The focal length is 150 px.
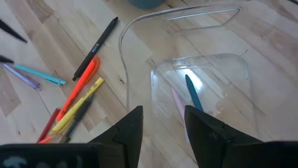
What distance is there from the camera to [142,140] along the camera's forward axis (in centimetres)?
23.7

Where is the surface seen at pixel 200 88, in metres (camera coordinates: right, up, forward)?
(0.078, -0.004, 0.232)

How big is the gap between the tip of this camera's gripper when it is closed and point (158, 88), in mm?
138

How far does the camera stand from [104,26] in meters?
0.293

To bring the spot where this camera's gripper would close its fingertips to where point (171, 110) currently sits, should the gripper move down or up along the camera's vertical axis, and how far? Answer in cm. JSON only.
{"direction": "down", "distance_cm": 2.1}

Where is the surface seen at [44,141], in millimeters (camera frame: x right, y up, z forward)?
(-185, -100, 263)

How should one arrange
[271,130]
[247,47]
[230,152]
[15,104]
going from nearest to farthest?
[230,152] → [271,130] → [247,47] → [15,104]

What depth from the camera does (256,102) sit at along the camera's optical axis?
8.32 inches

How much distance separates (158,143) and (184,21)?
0.204 meters

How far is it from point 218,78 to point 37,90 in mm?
339

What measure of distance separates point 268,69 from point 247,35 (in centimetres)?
5.8

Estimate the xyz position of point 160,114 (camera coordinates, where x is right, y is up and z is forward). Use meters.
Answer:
(0.017, -0.046, 0.238)

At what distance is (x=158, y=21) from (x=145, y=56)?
68 mm

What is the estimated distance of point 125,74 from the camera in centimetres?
26.4

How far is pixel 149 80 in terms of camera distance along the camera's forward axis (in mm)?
252

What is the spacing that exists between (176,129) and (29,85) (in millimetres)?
306

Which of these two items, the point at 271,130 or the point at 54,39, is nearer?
the point at 271,130

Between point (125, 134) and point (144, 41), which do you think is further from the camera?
point (144, 41)

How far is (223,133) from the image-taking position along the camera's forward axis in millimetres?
64

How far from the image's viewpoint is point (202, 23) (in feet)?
0.821

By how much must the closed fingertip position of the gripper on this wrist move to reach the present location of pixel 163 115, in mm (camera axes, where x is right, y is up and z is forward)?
(11, -29, 128)

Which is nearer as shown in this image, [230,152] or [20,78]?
[230,152]

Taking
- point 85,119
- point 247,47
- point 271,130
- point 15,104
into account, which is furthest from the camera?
point 15,104

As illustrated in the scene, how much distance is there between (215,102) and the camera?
22.3 centimetres

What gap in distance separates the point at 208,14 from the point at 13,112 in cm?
41.7

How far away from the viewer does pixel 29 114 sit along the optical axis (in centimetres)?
29.5

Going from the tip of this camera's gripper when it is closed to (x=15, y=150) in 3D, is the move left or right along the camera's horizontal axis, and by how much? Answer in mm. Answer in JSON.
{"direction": "left", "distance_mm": 42}
